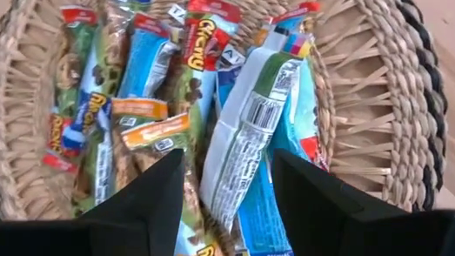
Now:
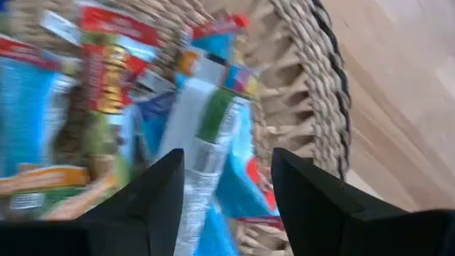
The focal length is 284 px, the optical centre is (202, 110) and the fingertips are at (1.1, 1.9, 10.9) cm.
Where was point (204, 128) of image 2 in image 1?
[261, 83]
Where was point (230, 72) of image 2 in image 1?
[289, 39]
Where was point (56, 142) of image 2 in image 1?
[157, 89]
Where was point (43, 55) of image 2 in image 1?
[162, 25]
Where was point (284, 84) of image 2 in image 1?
[362, 76]
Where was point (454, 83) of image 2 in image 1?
out of view
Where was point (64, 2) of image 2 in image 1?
out of view
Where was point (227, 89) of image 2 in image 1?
[285, 53]
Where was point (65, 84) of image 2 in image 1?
[171, 47]
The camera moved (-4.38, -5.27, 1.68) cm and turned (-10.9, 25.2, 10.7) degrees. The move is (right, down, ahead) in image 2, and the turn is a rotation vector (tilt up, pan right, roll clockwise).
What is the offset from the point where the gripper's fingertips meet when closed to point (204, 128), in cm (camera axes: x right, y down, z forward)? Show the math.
In image 1: (261, 83)
Lens distortion: small
Without the rotation = (261, 83) rotated by (10.9, -25.2, -10.7) degrees = (122, 27)
Disparity in y = 27 - 128 = -101 px
Pixels from centre = 27 - 110 = -83 px
Depth = (focal length × move down - pixels from centre × move ahead) / disparity = (284 × (-5.27) - (-83) × 1.68) / (-101) = (-1496.68 - (-139.44)) / (-101) = -1357.24 / (-101) = 13.4 cm
Right of the camera = (x - centre x) × depth / focal length = (204 - 202) × 13.4 / 284 = 0.1 cm
Down from the camera = (y - centre y) × depth / focal length = (128 - 110) × 13.4 / 284 = 0.8 cm
Offset = (right, down, depth) - fingertips = (0.1, 0.8, 13.4) - (1.1, 1.9, 10.9) = (-1.0, -1.1, 2.5) cm
Is that point where the fingertips would close? no
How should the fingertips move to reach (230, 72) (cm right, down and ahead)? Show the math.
In image 1: (289, 39)
Lens distortion: small
Without the rotation = (289, 39) rotated by (10.9, -25.2, -10.7) degrees = (142, -24)
Disparity in y = -24 - 72 = -96 px
Pixels from centre = -24 - 110 = -134 px
Depth = (focal length × move down - pixels from centre × move ahead) / disparity = (284 × (-5.27) - (-134) × 1.68) / (-96) = (-1496.68 - (-225.12)) / (-96) = -1271.56 / (-96) = 13.2 cm
Right of the camera = (x - centre x) × depth / focal length = (230 - 202) × 13.2 / 284 = 1.3 cm
Down from the camera = (y - centre y) × depth / focal length = (72 - 110) × 13.2 / 284 = -1.8 cm
Offset = (right, down, depth) - fingertips = (1.3, -1.8, 13.2) - (1.1, 1.9, 10.9) = (0.2, -3.7, 2.3) cm
Is that point where the fingertips would close? no
